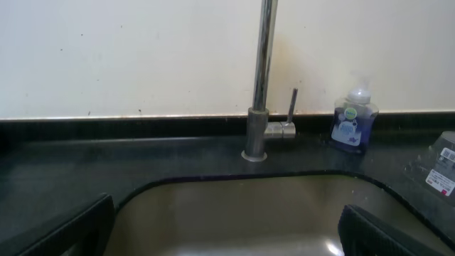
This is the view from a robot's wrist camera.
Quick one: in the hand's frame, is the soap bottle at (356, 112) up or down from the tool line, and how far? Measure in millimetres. 107 millimetres down
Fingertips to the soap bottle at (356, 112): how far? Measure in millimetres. Around 440 millimetres
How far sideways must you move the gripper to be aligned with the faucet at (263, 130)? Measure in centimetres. 5.9 centimetres to the right
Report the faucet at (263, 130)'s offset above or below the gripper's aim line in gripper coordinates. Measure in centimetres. 11.7 centimetres down
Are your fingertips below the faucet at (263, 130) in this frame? Yes
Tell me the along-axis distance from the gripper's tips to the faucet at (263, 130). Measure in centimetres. Around 28.9 centimetres
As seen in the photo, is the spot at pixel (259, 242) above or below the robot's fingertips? Below
